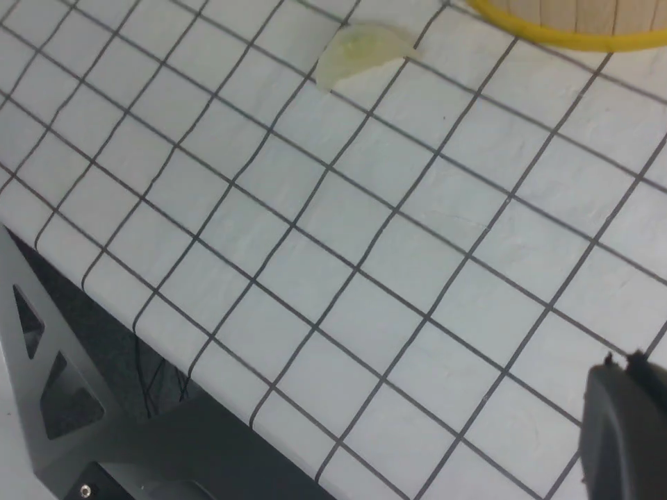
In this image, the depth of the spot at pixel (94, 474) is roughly 393 millimeters.
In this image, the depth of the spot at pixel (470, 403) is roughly 306 millimeters.
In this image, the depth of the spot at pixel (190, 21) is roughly 422 millimeters.
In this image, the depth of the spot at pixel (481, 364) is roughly 308 millimeters.
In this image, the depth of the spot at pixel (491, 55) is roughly 345 millimeters.
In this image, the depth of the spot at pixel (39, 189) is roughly 432 millimeters.
